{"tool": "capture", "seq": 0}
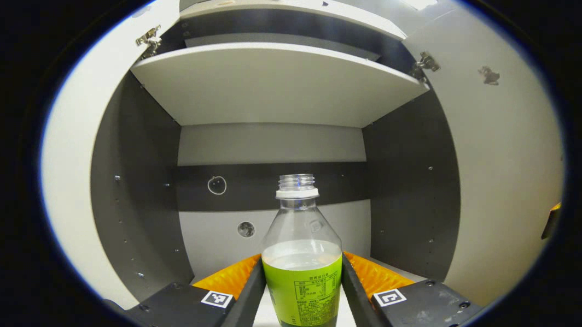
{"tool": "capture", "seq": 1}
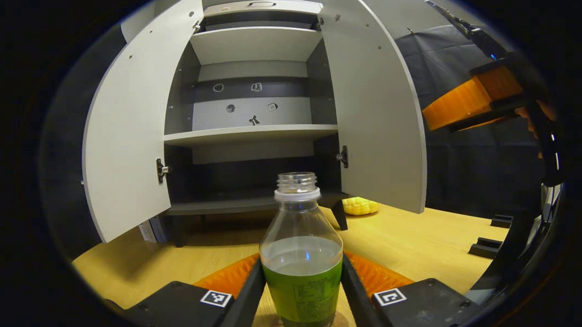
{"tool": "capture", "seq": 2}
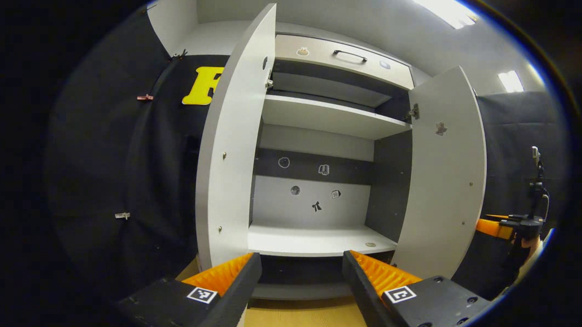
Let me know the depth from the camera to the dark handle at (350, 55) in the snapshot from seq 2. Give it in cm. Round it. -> ~47 cm.
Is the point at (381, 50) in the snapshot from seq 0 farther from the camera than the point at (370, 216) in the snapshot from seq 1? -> No.
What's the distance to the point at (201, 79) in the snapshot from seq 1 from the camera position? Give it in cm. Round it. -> ~63 cm.
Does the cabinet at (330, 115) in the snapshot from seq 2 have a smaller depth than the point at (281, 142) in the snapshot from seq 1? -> Yes.
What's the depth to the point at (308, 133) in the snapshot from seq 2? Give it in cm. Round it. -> ~72 cm.
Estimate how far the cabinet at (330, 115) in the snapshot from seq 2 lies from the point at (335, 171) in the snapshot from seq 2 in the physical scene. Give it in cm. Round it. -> ~28 cm.
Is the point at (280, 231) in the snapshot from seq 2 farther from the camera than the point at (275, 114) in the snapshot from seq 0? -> Yes.
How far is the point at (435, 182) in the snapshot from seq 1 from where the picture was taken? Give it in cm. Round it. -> ~75 cm.
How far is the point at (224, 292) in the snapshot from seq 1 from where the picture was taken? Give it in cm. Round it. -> ~7 cm.
